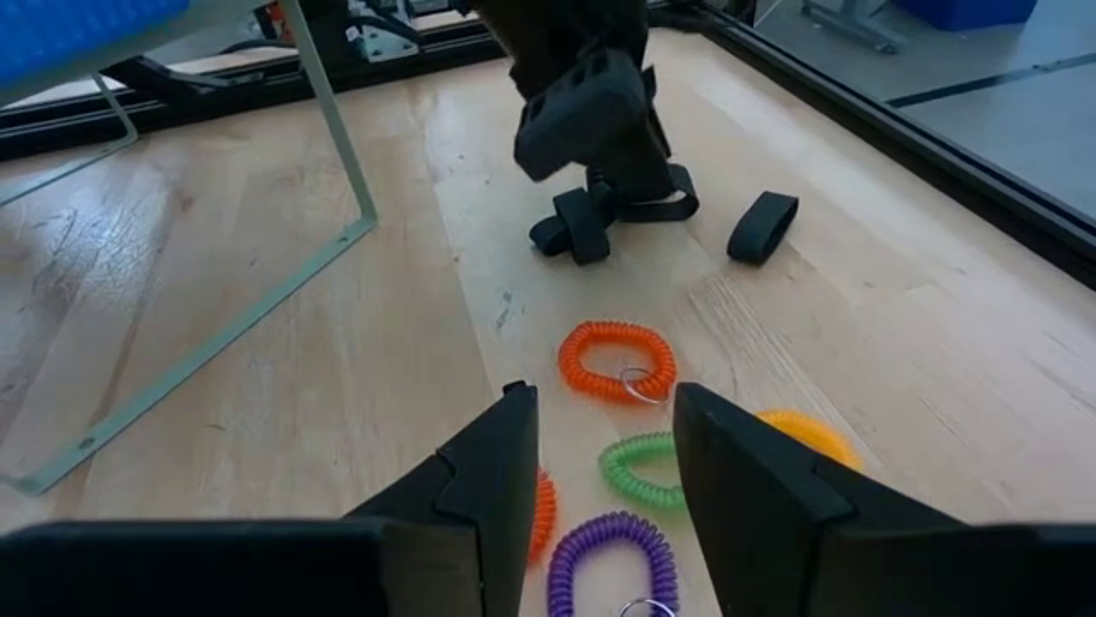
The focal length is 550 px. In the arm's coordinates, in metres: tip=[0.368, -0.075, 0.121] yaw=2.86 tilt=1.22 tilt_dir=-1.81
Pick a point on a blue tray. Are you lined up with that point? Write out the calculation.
Blue tray: pixel (52, 28)
Spot straight below the gripper: below the image
Error right in the image: about -0.177 m
Error up in the image: about 0.132 m
Image right, in the arm's axes = (cos(yaw), sin(yaw)) = (cos(2.86), sin(2.86)) = (-0.961, 0.278)
Image up, in the arm's axes = (-sin(yaw), cos(yaw)) = (-0.278, -0.961)
Move = error right * image right + error up * image up = -0.177 * (-0.961, 0.278) + 0.132 * (-0.278, -0.961) = (0.133, -0.176) m
Goal = tip + move = (0.368, -0.075) + (0.133, -0.176) = (0.501, -0.251) m
Distance to move = sqrt(0.133^2 + (-0.176)^2) = 0.221 m
Lined up (within 0.02 m)? 0.221 >= 0.02, so no
